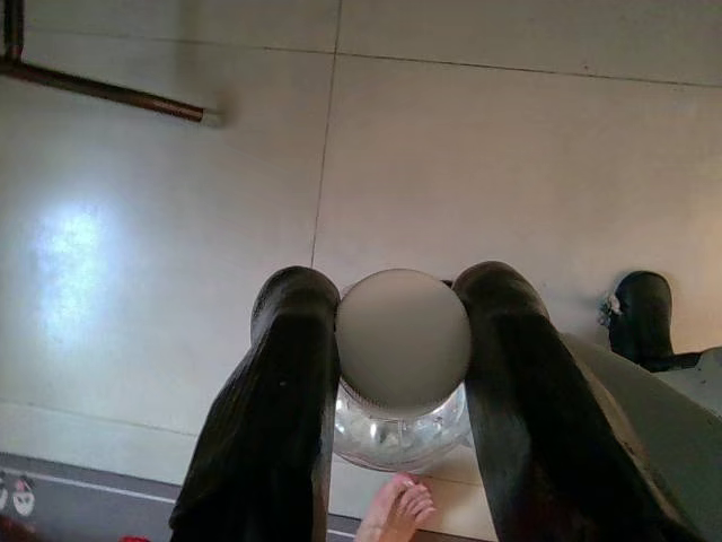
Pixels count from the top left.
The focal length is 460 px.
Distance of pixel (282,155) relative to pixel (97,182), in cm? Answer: 31.4 cm.
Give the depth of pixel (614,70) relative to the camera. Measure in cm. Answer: 61.3 cm.
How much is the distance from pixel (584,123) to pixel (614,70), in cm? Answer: 7.7 cm.
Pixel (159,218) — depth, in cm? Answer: 72.6 cm.
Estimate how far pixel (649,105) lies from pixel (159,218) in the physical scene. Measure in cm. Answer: 72.6 cm.
